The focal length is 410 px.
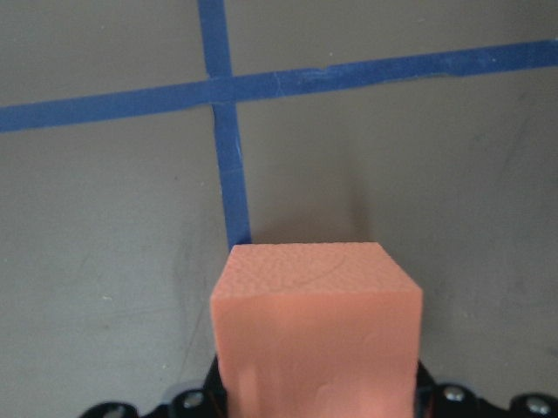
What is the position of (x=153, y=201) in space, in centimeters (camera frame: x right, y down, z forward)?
(-5.2, -0.4, 16.7)

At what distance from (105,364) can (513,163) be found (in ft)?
0.631

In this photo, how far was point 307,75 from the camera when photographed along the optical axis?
0.158 metres

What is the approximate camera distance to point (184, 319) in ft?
0.574

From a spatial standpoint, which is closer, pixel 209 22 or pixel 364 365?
pixel 364 365

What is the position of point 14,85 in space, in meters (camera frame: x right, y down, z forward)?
(-0.106, -0.050, 0.161)

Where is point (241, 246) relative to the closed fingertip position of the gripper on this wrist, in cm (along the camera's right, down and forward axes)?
(-2.8, -4.3, 0.2)

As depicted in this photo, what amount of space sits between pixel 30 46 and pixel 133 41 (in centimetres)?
4.2

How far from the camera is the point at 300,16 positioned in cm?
15.5

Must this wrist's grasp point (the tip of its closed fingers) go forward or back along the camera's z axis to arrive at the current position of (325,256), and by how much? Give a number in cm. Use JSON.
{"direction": "back", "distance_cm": 1.8}

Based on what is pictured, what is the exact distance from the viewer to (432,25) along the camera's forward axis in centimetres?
15.4

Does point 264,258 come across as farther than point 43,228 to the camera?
No

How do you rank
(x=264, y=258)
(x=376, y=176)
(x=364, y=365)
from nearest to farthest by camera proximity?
(x=364, y=365), (x=264, y=258), (x=376, y=176)

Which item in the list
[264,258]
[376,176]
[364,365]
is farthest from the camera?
[376,176]

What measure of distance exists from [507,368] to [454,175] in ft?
0.291

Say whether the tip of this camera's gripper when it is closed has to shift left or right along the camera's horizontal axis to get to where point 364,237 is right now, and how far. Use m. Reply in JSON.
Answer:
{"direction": "right", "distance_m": 0.023}

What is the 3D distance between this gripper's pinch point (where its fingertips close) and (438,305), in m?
0.058

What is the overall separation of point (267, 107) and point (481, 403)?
12.1 cm

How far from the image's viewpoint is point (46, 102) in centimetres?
16.2

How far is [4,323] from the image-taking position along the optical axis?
177 mm

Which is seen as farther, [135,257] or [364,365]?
[135,257]

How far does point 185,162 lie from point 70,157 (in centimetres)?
4.7

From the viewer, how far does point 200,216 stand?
168mm

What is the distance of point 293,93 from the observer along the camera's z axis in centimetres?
15.9

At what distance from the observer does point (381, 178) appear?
0.163m

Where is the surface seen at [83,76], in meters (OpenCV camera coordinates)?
(-0.078, -0.053, 0.160)

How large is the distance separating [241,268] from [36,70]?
11.6 centimetres
